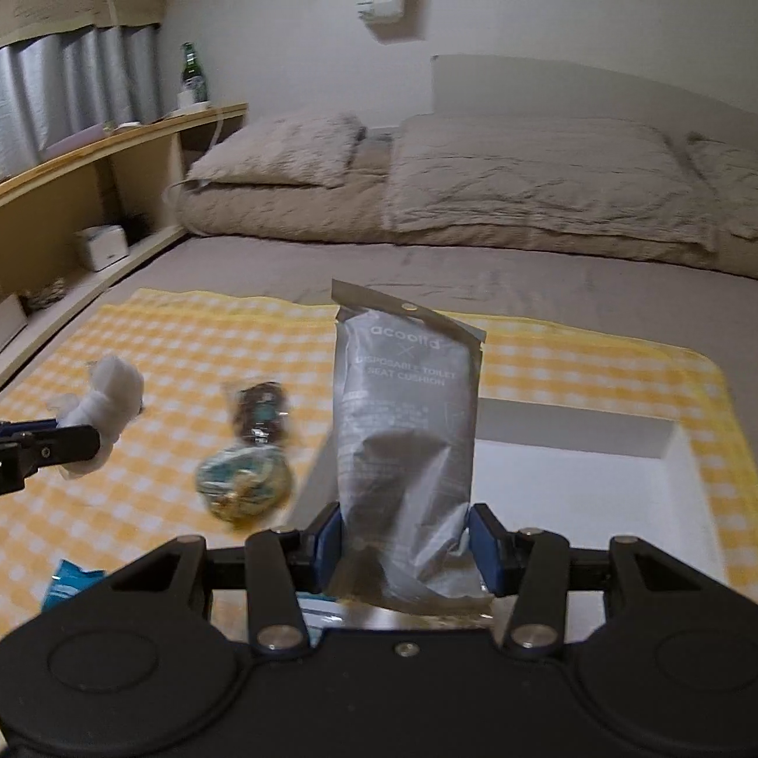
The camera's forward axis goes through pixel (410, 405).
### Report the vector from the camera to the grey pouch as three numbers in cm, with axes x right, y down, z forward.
[-0.2, -1.3, 14.5]

